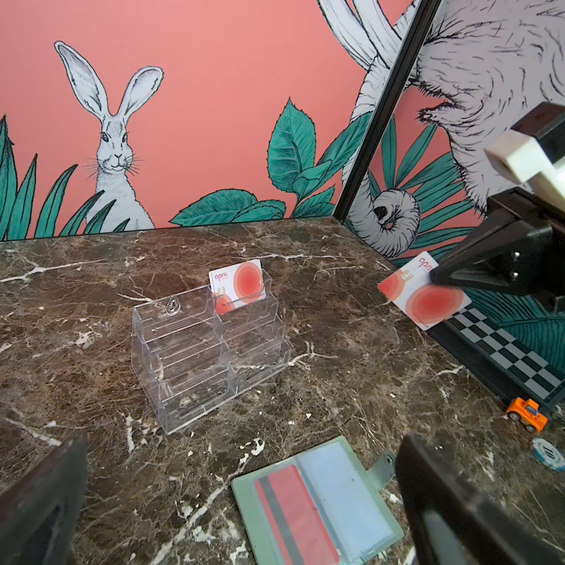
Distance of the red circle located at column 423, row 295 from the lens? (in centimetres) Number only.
31.7
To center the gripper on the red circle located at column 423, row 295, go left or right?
right
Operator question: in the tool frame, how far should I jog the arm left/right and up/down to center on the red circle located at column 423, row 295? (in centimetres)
19.0 right, 7.3 down
